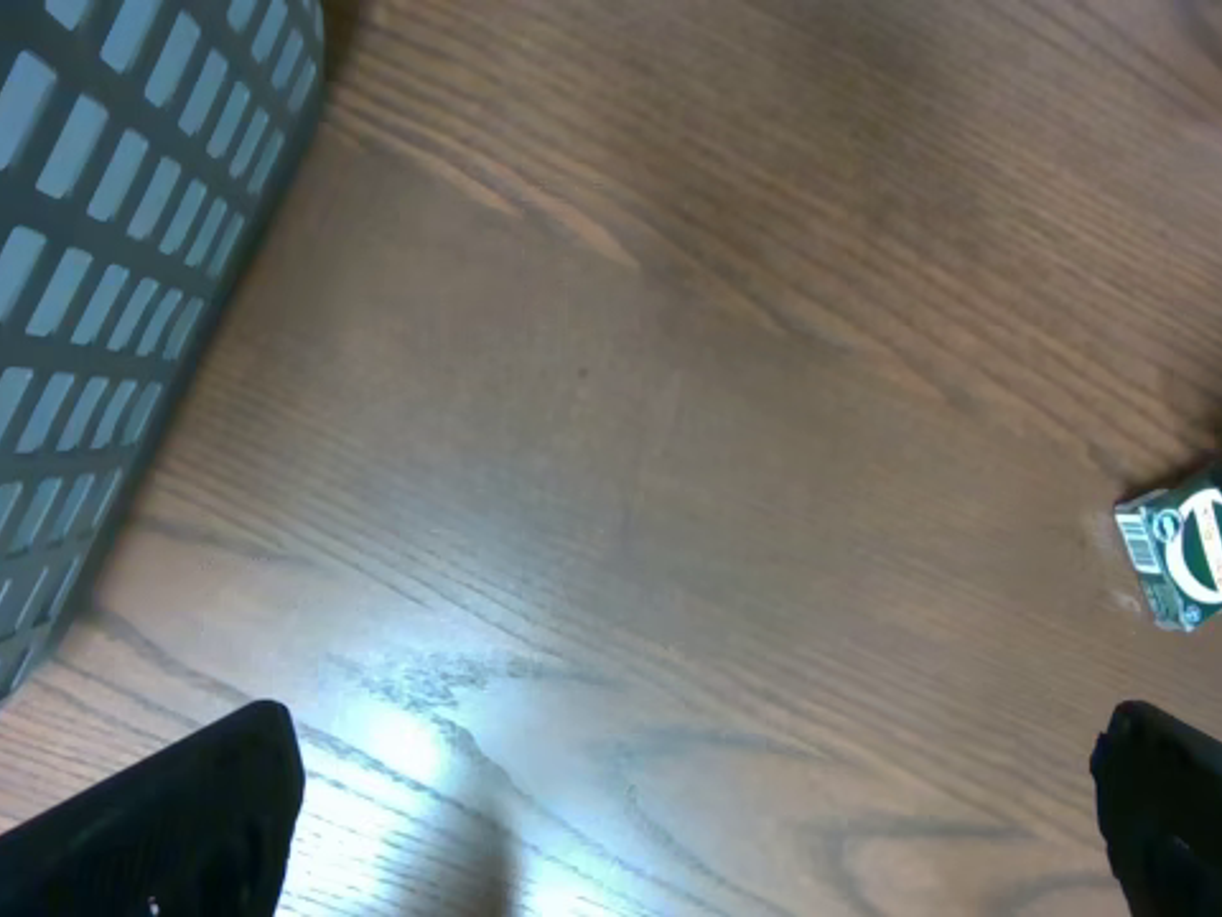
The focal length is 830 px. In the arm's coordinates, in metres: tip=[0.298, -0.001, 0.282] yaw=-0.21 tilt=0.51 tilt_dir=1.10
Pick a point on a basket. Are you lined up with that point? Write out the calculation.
Basket: at (49, 306)
Where the gripper would land: (596, 553)
Offset right in the image: about -0.158 m
Offset up in the image: about 0.081 m
Image right, in the arm's axes = (cos(yaw), sin(yaw)) = (cos(-0.21), sin(-0.21)) = (0.978, -0.208)
Image up, in the arm's axes = (-sin(yaw), cos(yaw)) = (0.208, 0.978)
Move = offset right * image right + offset up * image up = -0.158 * (0.978, -0.208) + 0.081 * (0.208, 0.978) = (-0.138, 0.112) m
Target = tip + move = (0.298, -0.001) + (-0.138, 0.112) = (0.160, 0.111) m
Distance to move = sqrt((-0.138)^2 + 0.112^2) = 0.178 m
Lined up (within 0.02 m)? 0.178 >= 0.02, so no
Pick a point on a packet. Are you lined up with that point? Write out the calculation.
Packet: at (1192, 559)
Where the gripper would land: (596, 553)
Offset right in the image: about 0.282 m
Offset up in the image: about 0.000 m
Image right, in the arm's axes = (cos(yaw), sin(yaw)) = (cos(-0.21), sin(-0.21)) = (0.978, -0.208)
Image up, in the arm's axes = (-sin(yaw), cos(yaw)) = (0.208, 0.978)
Move = offset right * image right + offset up * image up = 0.282 * (0.978, -0.208) + 0.000 * (0.208, 0.978) = (0.276, -0.059) m
Target = tip + move = (0.298, -0.001) + (0.276, -0.059) = (0.574, -0.060) m
Distance to move = sqrt(0.276^2 + (-0.059)^2) = 0.282 m
Lined up (within 0.02 m)? 0.282 >= 0.02, so no
